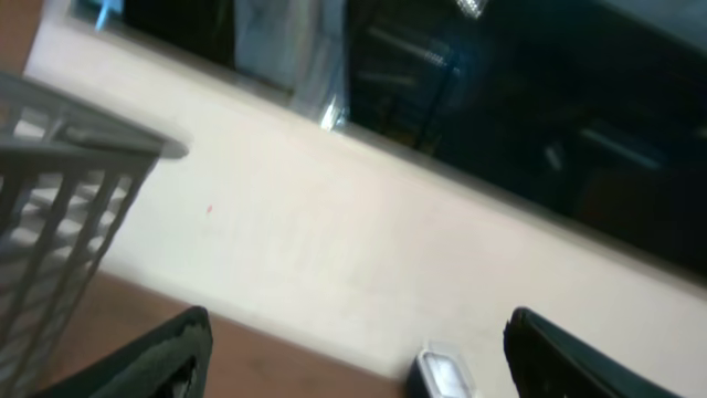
need distance the point at column 155, row 39 to the point at column 245, row 372
Give it in mm. Digits only.
Answer:
551
Taking 500 mm as the threshold, is the point at column 509, row 85 beyond it from the camera?
Answer:
Yes
How far away does the point at column 572, row 37 sit from the point where this was shot (mm)? Digits only.
Answer:
633
Which has the larger depth value, the point at column 155, row 39 or the point at column 245, row 372?
Answer:
point at column 155, row 39
